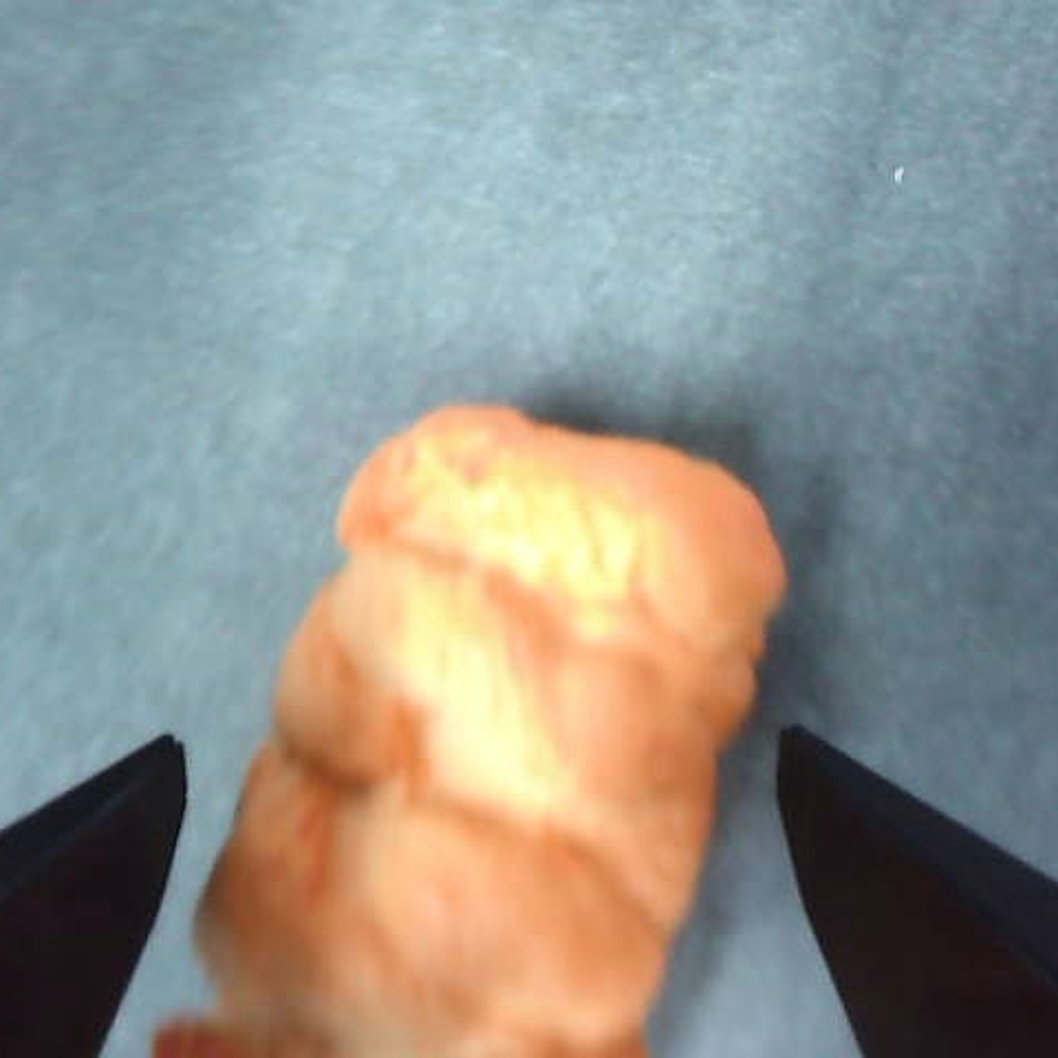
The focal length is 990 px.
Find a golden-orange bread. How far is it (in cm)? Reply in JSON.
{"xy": [459, 865], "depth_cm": 10.6}
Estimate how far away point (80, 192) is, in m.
0.170
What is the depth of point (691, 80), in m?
0.160
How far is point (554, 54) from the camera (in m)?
0.163
